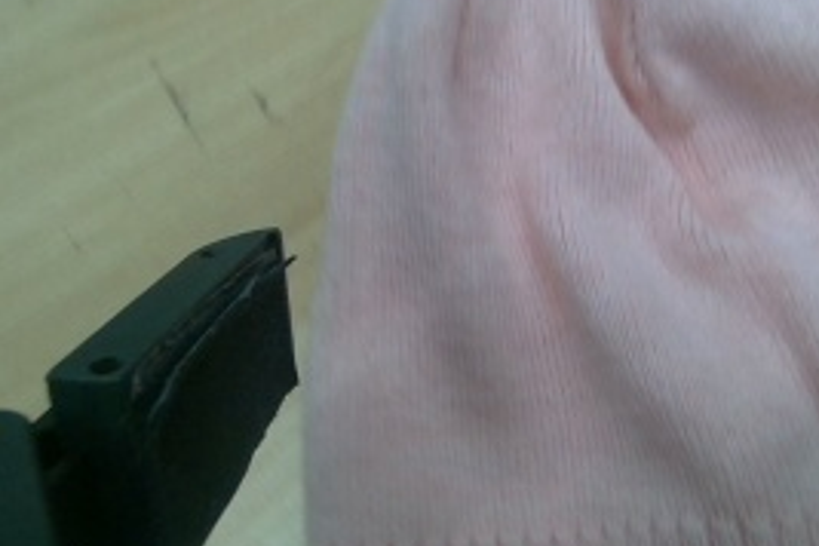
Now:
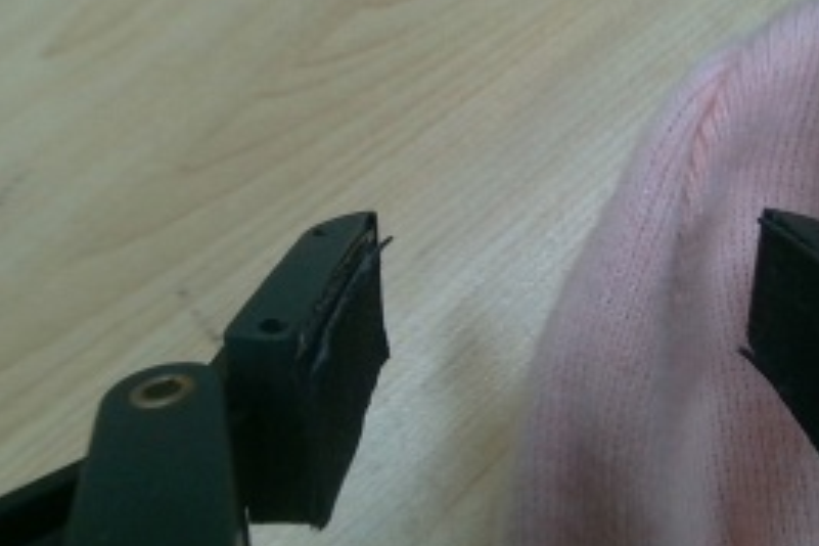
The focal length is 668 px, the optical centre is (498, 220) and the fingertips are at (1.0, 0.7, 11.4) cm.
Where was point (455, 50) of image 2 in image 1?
out of view
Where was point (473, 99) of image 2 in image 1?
out of view
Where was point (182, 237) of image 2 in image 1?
[162, 28]
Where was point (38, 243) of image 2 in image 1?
[55, 28]
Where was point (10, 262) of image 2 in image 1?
[32, 39]
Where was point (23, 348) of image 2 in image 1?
[28, 95]
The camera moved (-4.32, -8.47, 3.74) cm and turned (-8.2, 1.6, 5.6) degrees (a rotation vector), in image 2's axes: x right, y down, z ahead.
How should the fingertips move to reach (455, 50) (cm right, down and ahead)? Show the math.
Match in image 1: out of view, so can't triangulate
Estimated depth ~ 16.9 cm
Right of the camera = (x - centre x) * depth / focal length = (455 - 498) * 16.9 / 668 = -1.1 cm
Down from the camera = (y - centre y) * depth / focal length = (50 - 220) * 16.9 / 668 = -4.3 cm
From the fingertips = (right, down, depth) - fingertips = (-1.1, -4.3, 16.9) - (1.0, 0.7, 11.4) = (-2.1, -5.0, 5.5) cm
Between the fingers? no
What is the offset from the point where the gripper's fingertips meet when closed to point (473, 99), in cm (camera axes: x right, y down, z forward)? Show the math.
Match in image 1: out of view, so can't triangulate
Estimated depth ~ 16.5 cm
Right of the camera = (x - centre x) * depth / focal length = (473 - 498) * 16.5 / 668 = -0.6 cm
Down from the camera = (y - centre y) * depth / focal length = (99 - 220) * 16.5 / 668 = -3.0 cm
From the fingertips = (right, down, depth) - fingertips = (-0.6, -3.0, 16.5) - (1.0, 0.7, 11.4) = (-1.6, -3.7, 5.1) cm
Between the fingers? no
